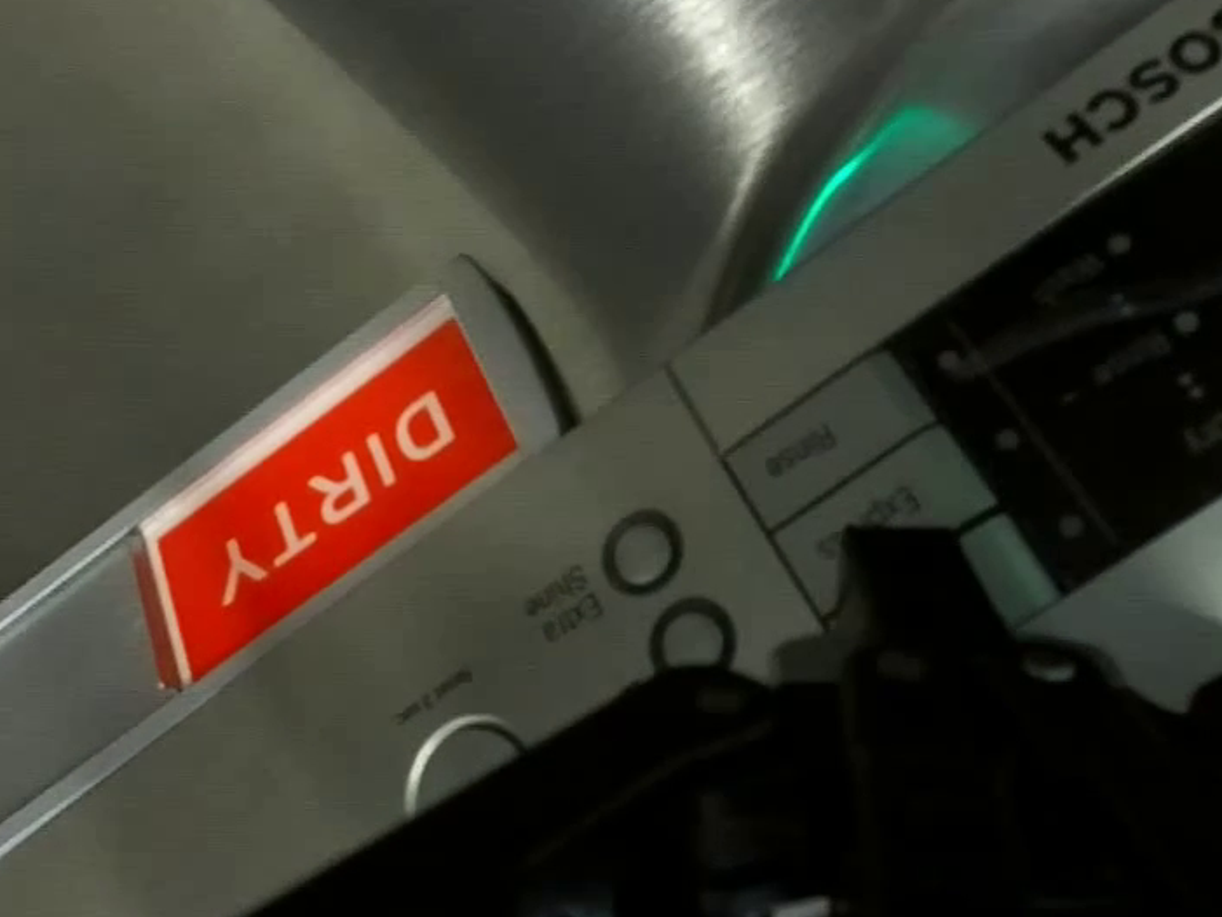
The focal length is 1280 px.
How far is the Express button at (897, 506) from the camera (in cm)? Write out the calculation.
Physical size ≈ 2.9 cm
Endpoints: (792, 572), (970, 462)
Size in the image = sqrt((970 - 792)^2 + (572 - 462)^2) = 209 px
Depth = focal length * physical size / size in the image = 1280 * 2.9 / 209 = 17.8 cm
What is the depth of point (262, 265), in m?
0.28
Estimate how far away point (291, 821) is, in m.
0.21
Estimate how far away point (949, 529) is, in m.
0.17
